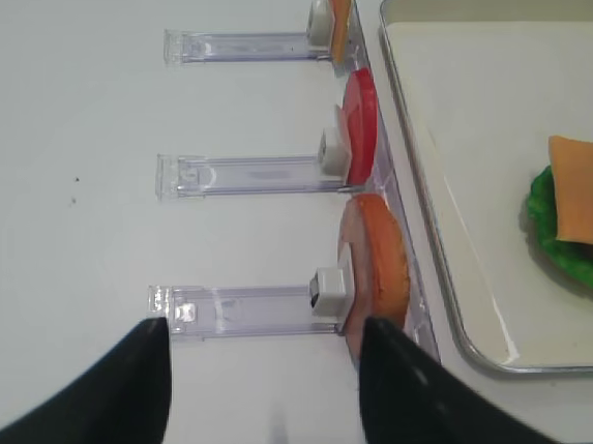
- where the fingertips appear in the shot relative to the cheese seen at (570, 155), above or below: below
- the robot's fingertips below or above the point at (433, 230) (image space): below
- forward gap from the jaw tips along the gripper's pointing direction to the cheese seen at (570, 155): 24 centimeters
